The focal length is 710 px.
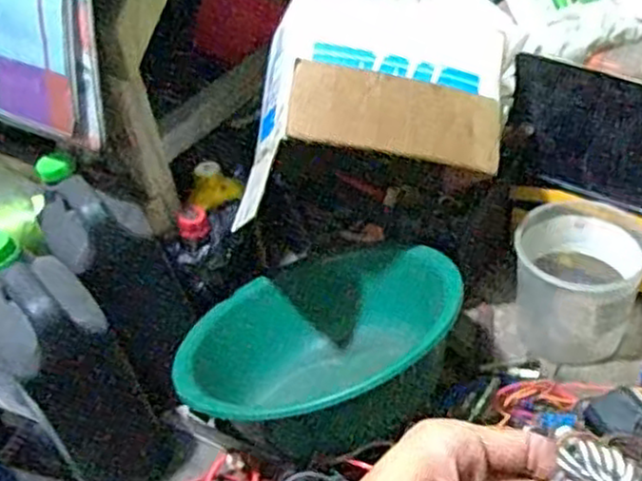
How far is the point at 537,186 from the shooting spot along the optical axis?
1.012 metres

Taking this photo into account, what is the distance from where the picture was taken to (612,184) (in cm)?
96.8

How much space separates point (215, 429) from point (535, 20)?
789 mm

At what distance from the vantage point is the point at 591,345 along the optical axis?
957mm

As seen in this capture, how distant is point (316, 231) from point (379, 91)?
0.922 ft

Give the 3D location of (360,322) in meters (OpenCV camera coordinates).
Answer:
(0.056, 0.116, 1.001)

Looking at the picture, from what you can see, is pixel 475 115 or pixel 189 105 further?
pixel 189 105

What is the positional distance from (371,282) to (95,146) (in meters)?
0.412

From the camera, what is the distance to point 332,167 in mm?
1023

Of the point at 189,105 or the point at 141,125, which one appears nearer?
the point at 141,125

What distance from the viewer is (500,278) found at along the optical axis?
1.045 meters

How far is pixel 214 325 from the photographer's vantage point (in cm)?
97.6

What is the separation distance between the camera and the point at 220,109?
3.588 feet

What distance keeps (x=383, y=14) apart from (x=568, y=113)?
289 millimetres

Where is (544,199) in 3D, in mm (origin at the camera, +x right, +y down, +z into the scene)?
(320, -59, 1012)

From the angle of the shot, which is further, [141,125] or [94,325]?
[141,125]

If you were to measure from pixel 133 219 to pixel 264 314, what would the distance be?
231 mm

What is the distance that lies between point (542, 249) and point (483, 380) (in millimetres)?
211

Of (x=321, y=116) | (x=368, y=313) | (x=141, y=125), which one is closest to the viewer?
(x=321, y=116)

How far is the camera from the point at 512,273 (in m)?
1.030

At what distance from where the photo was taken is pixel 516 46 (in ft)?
3.575

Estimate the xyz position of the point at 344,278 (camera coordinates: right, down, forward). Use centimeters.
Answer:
(3.4, 5.4, 102.9)

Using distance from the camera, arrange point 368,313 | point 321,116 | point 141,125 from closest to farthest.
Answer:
point 321,116 < point 141,125 < point 368,313
